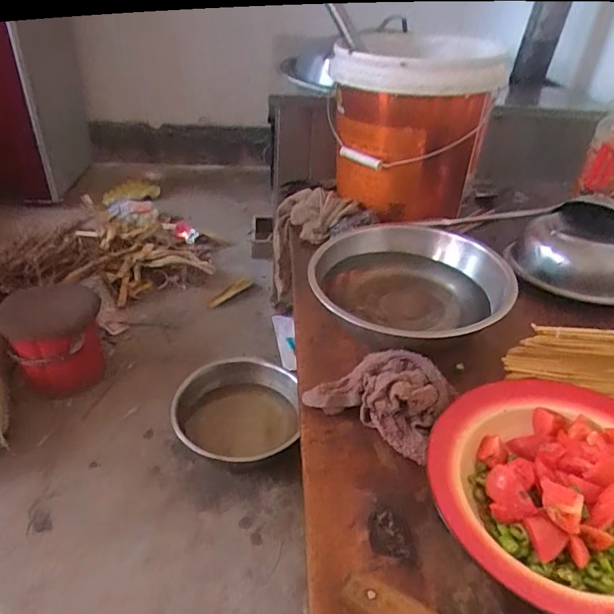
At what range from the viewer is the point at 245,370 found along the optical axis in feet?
3.852

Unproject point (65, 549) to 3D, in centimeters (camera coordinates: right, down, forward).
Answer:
(-46.5, 46.7, 98.8)

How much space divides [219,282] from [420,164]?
0.870 metres

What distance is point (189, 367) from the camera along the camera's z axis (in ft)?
3.973

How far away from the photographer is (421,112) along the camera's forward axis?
68.2cm

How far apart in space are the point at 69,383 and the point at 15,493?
25.8 centimetres

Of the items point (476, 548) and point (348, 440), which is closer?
point (476, 548)

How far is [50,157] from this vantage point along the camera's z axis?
2001mm

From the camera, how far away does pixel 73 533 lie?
1.009 metres

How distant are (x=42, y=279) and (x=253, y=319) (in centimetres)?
56.1

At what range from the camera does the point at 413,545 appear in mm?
406

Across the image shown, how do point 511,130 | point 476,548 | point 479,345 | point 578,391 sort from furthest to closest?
point 511,130, point 479,345, point 578,391, point 476,548

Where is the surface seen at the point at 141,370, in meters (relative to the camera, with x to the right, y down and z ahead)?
(-0.398, 0.152, 1.228)

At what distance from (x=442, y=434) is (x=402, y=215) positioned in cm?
37.1

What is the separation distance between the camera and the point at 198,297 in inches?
56.17

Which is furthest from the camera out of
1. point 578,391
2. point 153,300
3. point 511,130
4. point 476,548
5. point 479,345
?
point 153,300

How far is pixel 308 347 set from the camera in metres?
0.602

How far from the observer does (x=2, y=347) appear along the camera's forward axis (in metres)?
1.178

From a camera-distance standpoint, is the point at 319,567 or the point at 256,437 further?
the point at 256,437

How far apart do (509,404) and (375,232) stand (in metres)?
0.261

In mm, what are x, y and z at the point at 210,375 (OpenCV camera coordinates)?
(-223, 158, 1182)

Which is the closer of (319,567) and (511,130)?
(319,567)

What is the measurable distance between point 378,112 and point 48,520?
0.978 meters
